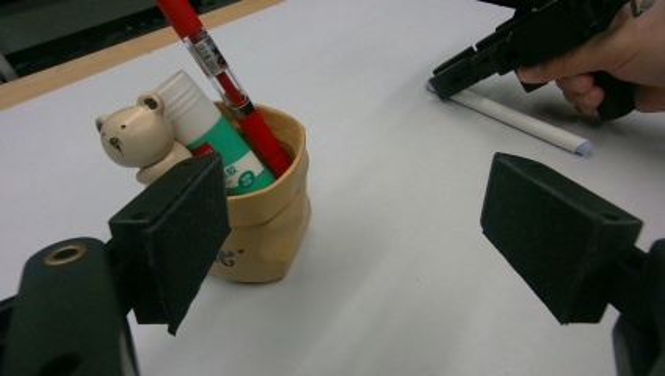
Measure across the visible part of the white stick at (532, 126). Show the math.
Actual span ≈ 11.4 cm
Edges: (456, 95), (589, 150)
Span in pixels = √((589 - 456)² + (150 - 95)²) = 144 px
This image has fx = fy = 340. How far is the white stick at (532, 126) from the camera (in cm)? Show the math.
Distance from the camera = focal length × actual span / span in pixels = 340 × 11.4 / 144 = 26.9 cm
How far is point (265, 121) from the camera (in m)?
0.181
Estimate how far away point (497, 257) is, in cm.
20.5
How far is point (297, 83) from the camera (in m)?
0.340
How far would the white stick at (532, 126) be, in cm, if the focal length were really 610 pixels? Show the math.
Distance from the camera = focal length × actual span / span in pixels = 610 × 11.4 / 144 = 48.3 cm
